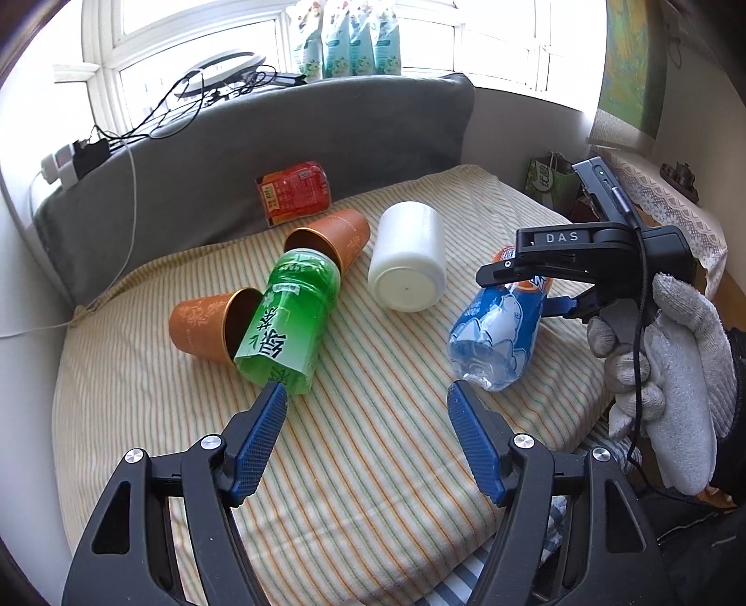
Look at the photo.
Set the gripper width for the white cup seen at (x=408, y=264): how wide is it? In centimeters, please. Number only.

6.5

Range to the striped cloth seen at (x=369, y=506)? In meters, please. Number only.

0.165

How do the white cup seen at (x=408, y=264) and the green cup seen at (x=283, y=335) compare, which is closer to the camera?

green cup

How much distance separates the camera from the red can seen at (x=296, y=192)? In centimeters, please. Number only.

36.6

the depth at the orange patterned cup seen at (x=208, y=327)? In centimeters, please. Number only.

20.4

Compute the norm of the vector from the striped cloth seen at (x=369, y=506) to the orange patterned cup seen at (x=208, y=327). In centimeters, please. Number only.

18.0

